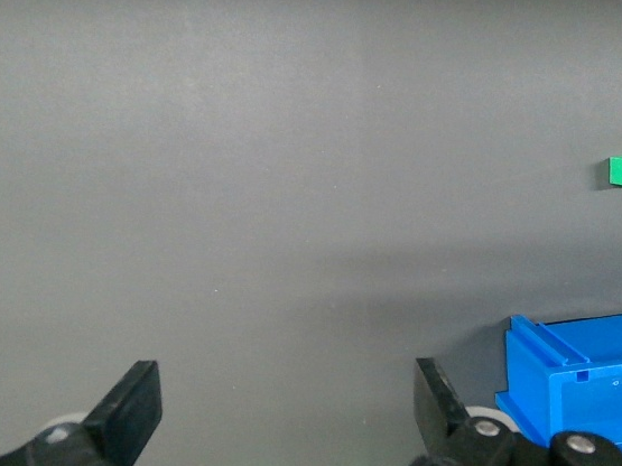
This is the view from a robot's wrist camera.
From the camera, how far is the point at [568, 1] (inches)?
20.4 inches

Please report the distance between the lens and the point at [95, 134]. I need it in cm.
54.7 centimeters

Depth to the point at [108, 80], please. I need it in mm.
534 millimeters

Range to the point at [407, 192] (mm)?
566 millimeters

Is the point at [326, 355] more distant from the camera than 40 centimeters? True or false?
true

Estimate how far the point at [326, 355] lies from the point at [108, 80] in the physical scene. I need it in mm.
460 millimeters

